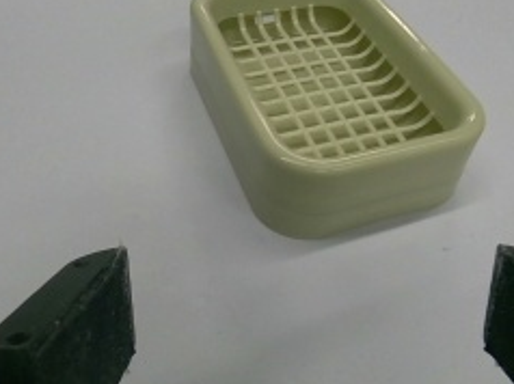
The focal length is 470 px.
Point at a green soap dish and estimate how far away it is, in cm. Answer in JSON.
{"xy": [348, 117], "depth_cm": 19.1}
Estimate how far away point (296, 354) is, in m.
0.14
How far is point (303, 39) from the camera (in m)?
0.21
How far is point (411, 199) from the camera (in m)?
0.17
